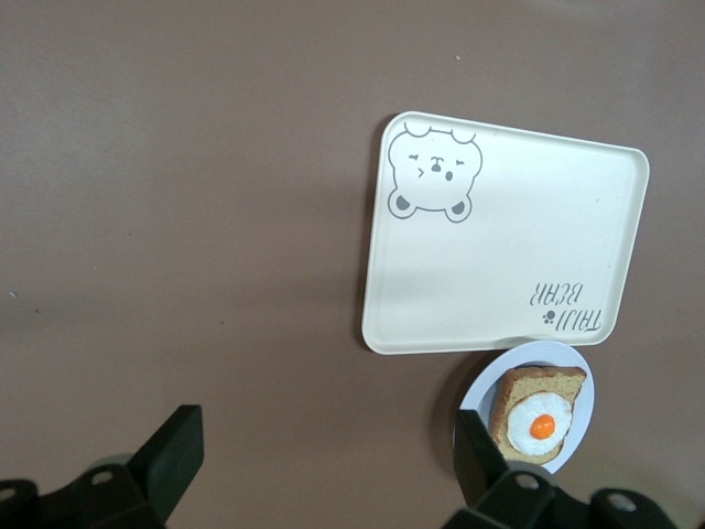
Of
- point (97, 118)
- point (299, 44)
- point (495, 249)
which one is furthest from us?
point (495, 249)

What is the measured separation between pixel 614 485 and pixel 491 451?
742 mm

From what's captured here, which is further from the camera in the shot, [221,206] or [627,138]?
[627,138]

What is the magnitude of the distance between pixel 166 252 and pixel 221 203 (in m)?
0.070

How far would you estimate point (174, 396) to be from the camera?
17.14 inches

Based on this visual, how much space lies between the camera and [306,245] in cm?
44.5

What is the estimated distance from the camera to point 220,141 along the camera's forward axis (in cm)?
39.9

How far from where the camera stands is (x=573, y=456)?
0.641m

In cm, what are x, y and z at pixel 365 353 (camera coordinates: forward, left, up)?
(49.4, -1.1, -9.7)

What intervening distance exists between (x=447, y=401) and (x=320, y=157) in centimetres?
34.1

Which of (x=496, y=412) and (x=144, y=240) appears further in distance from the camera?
(x=496, y=412)

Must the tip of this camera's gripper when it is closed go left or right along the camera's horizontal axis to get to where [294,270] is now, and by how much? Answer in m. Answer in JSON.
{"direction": "left", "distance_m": 0.054}

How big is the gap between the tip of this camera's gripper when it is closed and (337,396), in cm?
34.1

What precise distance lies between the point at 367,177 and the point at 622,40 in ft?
1.196

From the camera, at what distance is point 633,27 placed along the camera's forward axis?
0.512m

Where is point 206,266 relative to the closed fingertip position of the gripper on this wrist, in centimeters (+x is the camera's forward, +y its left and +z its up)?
(25.4, 13.6, 6.5)

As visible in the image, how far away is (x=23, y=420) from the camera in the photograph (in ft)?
1.299

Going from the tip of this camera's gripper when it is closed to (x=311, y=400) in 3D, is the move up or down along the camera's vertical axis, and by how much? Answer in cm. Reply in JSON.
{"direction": "down", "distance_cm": 8.7}

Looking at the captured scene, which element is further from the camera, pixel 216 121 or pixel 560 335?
pixel 560 335

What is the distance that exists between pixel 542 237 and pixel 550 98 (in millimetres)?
164

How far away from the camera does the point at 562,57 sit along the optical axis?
0.491 metres

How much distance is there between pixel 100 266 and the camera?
1.277 feet

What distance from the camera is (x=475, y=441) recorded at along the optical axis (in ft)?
0.415

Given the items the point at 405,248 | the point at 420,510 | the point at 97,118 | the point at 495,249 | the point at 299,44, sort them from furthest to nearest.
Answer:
the point at 420,510 > the point at 495,249 > the point at 405,248 > the point at 299,44 > the point at 97,118

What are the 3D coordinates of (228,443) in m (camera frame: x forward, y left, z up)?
(0.465, 0.139, -0.190)

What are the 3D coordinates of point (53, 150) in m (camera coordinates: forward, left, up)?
(0.359, 0.257, 0.101)

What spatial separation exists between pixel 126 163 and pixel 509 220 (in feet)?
1.360
